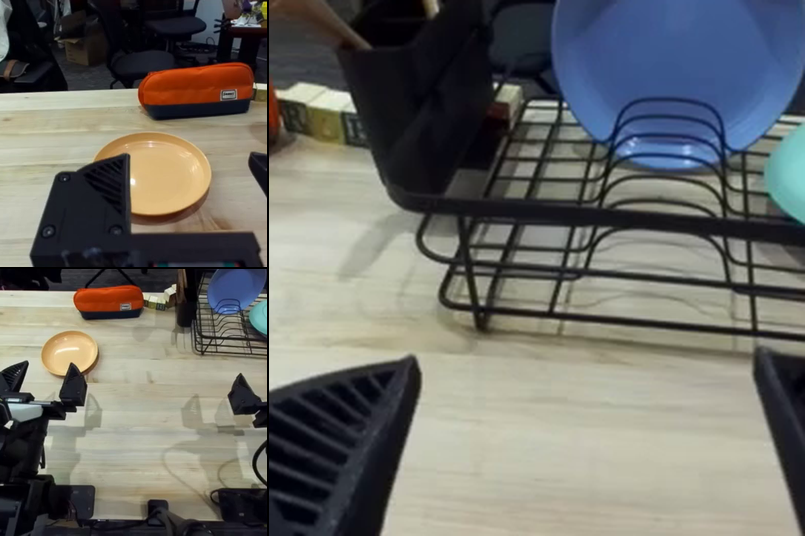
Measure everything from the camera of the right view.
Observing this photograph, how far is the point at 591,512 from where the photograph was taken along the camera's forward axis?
12.97 inches

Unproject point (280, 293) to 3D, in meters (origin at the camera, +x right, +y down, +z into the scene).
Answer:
(-0.154, 0.016, 0.459)

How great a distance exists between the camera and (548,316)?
1.405 feet

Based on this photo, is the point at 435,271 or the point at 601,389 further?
the point at 435,271

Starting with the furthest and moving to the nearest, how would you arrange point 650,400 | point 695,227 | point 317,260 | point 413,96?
point 317,260
point 413,96
point 650,400
point 695,227

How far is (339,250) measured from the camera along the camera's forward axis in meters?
0.49

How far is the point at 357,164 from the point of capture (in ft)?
1.90

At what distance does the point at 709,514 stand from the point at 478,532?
4.03 inches

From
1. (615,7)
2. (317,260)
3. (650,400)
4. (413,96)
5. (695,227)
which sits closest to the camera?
(695,227)

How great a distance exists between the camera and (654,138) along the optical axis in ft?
1.82

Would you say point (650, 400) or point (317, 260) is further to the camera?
point (317, 260)

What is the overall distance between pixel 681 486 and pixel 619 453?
33 mm

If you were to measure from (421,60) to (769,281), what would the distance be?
0.24 m

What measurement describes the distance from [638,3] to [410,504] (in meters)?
0.37

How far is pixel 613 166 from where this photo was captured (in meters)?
0.55

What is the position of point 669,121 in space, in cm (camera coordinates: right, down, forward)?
(9.8, -10.8, 55.2)

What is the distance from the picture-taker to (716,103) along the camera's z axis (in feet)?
1.78

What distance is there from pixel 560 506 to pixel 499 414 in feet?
0.21

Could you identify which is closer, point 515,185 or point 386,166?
point 386,166

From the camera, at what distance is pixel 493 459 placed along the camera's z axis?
13.99 inches

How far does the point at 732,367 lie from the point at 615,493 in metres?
0.10

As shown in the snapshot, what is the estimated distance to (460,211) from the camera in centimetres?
35.9

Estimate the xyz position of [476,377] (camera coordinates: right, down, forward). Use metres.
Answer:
(-0.032, 0.058, 0.397)
